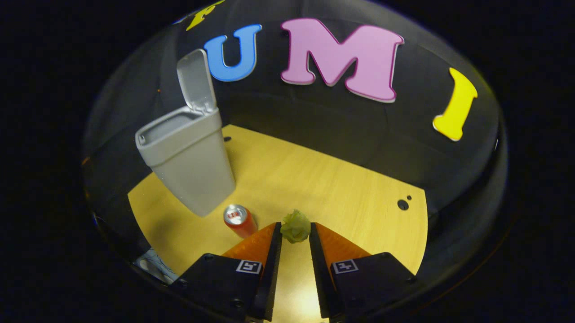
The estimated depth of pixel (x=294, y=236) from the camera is 12.2 centimeters.
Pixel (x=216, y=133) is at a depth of 28.8 centimeters.
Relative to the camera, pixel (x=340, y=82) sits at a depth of 32.1 centimeters.
